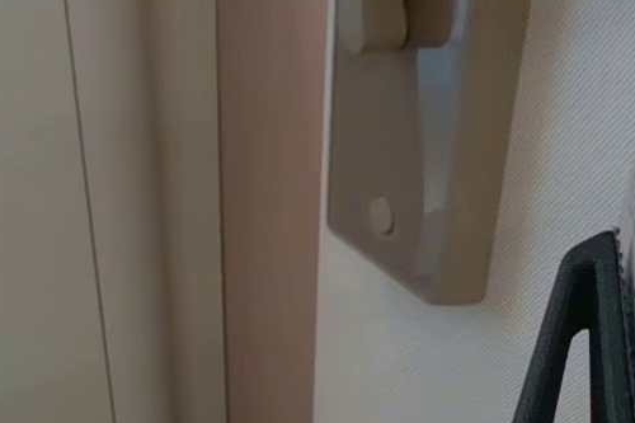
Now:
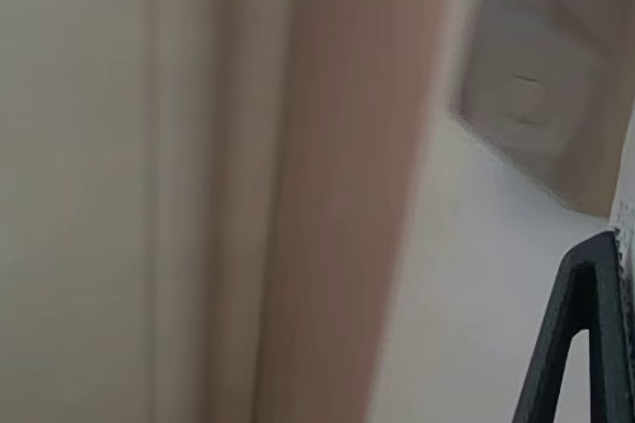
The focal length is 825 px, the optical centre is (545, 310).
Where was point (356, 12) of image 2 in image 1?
[269, 139]
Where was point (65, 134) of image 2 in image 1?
[18, 278]
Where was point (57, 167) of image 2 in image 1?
[13, 308]
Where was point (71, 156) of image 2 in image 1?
[26, 297]
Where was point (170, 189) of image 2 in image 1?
[122, 315]
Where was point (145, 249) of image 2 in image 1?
[104, 372]
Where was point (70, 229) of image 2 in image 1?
[31, 362]
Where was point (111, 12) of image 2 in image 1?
[48, 166]
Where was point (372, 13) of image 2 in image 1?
[283, 140]
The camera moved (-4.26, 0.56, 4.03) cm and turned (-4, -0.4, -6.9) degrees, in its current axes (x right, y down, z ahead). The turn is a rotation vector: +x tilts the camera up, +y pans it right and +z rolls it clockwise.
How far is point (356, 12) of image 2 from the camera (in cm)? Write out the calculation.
Same point in image 1: (269, 139)
Lens distortion: small
With the camera's turn undone = (269, 139) rotated by (4, 0.4, 6.9) degrees = (297, 46)
Parallax in x = 297 - 356 = -59 px
Pixels from centre = 297 - 545 = -248 px
Depth = (focal length * move right - pixels from centre * move ahead) / parallax = (825 * (-4.26) - (-248) * 4.03) / (-59) = (-3514.5 - (-999.44)) / (-59) = -2515.06 / (-59) = 42.6 cm
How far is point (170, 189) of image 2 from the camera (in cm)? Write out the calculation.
Same point in image 1: (122, 315)
Lens distortion: small
With the camera's turn undone = (122, 315) rotated by (4, 0.4, 6.9) degrees = (133, 207)
Parallax in x = 133 - 170 = -37 px
Pixels from centre = 133 - 545 = -412 px
Depth = (focal length * move right - pixels from centre * move ahead) / parallax = (825 * (-4.26) - (-412) * 4.03) / (-37) = (-3514.5 - (-1660.36)) / (-37) = -1854.14 / (-37) = 50.1 cm
